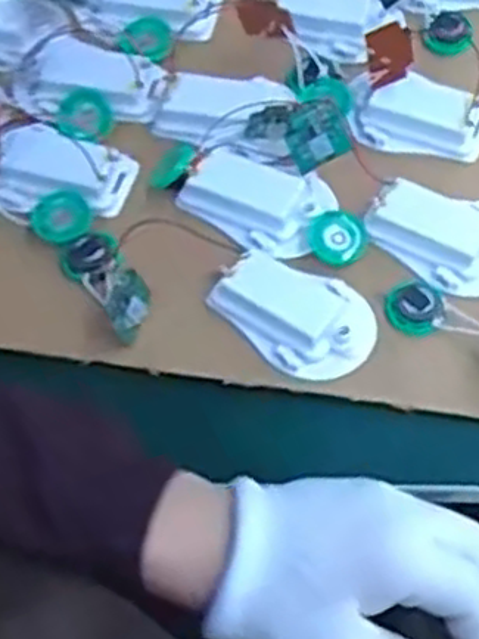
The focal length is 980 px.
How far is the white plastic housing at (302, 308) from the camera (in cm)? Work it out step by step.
Edge pixels: (236, 261), (358, 367)
Actual size: about 7.7 cm
Size in the image = sqrt((358 - 236)^2 + (367 - 261)^2) = 162 px
Depth = focal length * actual size / size in the image = 980 * 7.7 / 162 = 46.6 cm
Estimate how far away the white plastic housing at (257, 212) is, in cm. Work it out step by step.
Edge pixels: (194, 168), (338, 209)
Actual size: about 7.6 cm
Size in the image = sqrt((338 - 194)^2 + (209 - 168)^2) = 150 px
Depth = focal length * actual size / size in the image = 980 * 7.6 / 150 = 49.7 cm
